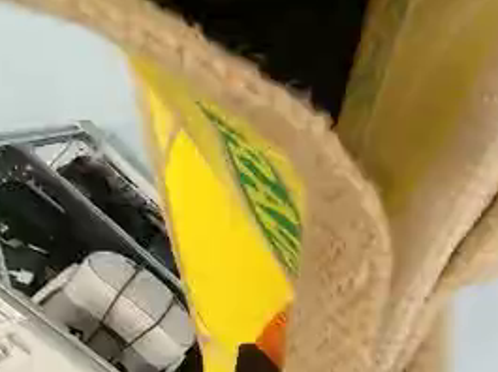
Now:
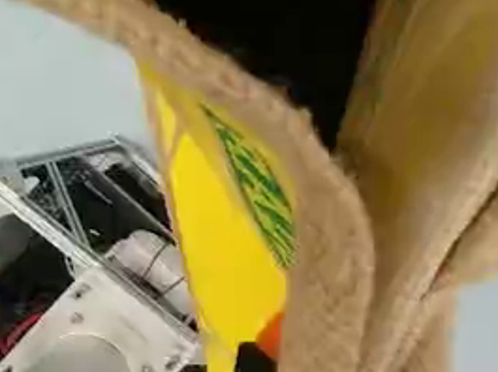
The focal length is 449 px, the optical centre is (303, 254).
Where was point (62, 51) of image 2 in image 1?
[16, 11]
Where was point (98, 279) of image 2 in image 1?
[21, 338]
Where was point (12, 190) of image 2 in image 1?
out of view
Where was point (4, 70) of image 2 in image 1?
out of view
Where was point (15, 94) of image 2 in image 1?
out of view
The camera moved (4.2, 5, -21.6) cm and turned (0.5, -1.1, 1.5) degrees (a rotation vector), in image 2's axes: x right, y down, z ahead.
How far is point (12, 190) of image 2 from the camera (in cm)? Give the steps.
Match in image 1: out of view, so can't triangulate
Depth: about 55.8 cm
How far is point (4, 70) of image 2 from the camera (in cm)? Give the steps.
Match in image 1: out of view, so can't triangulate
Depth: about 105.0 cm
